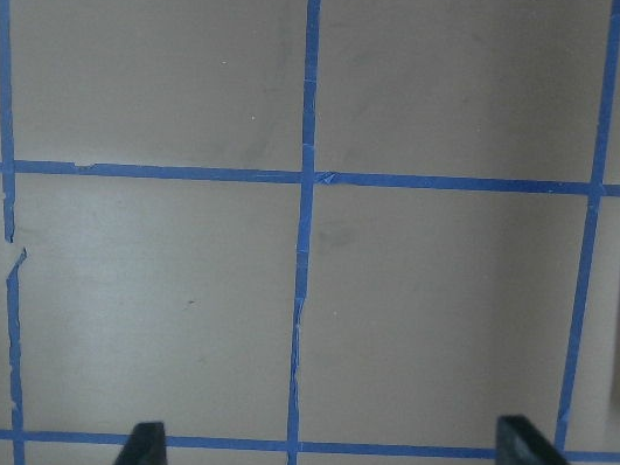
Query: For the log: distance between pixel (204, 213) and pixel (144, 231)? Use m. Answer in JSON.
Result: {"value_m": 0.054}
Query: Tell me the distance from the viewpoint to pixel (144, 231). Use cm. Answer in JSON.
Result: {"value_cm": 44.8}
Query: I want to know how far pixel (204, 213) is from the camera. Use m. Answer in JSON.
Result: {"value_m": 0.447}
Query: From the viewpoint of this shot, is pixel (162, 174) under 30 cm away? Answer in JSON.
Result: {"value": false}
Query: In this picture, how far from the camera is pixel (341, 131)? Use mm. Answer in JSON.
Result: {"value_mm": 439}
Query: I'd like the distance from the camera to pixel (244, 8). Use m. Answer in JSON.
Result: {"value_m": 0.420}
